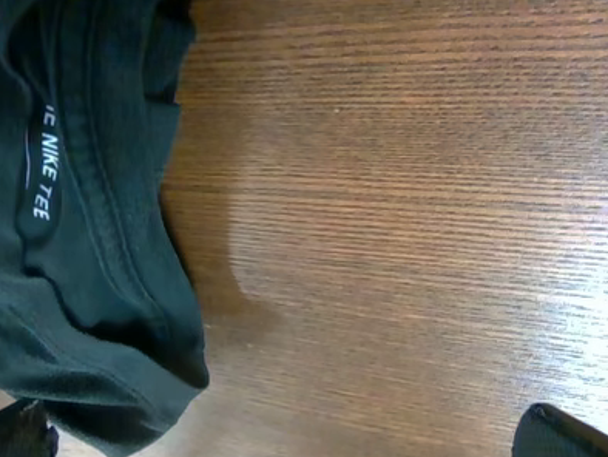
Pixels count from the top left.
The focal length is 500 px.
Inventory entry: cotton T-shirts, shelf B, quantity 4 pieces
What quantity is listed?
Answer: 4 pieces
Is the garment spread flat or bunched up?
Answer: It is bunched up.
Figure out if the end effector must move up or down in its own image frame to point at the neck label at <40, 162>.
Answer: Up.
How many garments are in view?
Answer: There is one garment in view.
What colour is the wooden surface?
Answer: The wooden surface is brown.
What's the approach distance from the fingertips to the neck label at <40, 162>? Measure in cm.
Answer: 7.6 centimetres.
